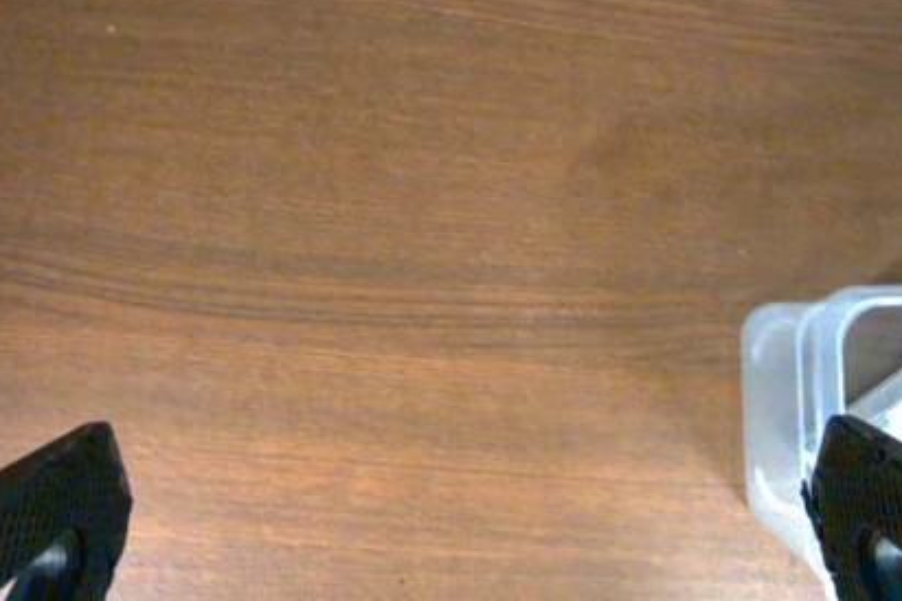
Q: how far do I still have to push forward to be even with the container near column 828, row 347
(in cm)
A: ~15.5cm
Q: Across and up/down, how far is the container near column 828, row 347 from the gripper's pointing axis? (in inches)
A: right by 5.4in, down by 3.9in
